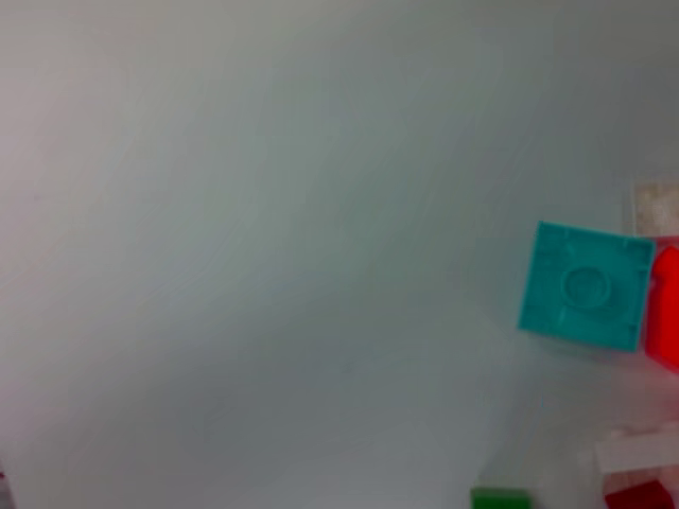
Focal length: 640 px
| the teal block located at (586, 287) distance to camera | 18 cm |
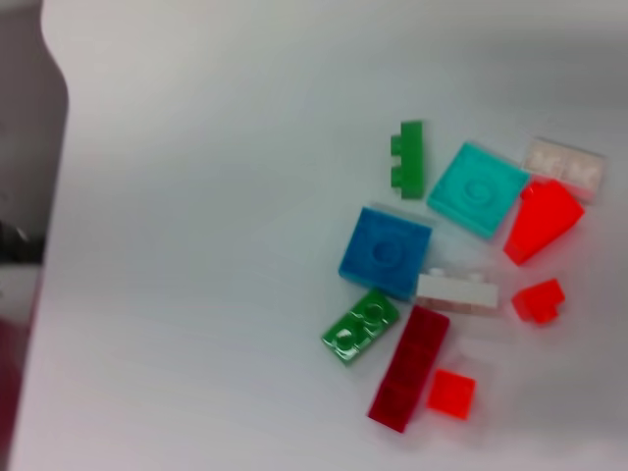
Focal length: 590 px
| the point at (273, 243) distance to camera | 27 cm |
